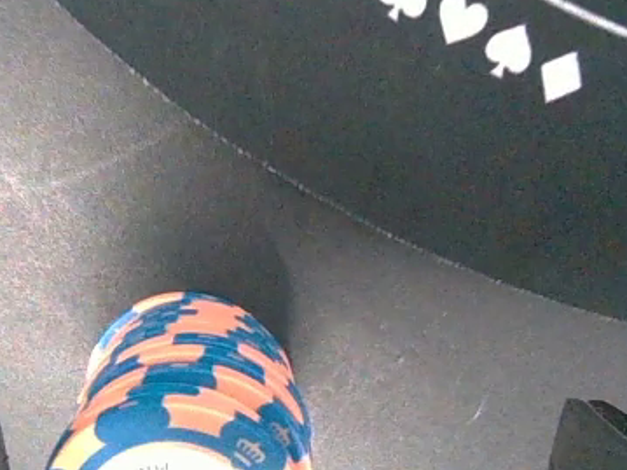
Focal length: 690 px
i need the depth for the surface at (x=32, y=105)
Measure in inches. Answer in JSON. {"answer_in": 4.8}
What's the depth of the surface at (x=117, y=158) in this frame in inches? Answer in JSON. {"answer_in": 5.0}
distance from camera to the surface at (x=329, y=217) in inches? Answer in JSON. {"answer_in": 5.2}
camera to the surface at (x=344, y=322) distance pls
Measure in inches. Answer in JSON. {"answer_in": 5.4}
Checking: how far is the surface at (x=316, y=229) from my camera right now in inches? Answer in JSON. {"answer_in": 5.2}
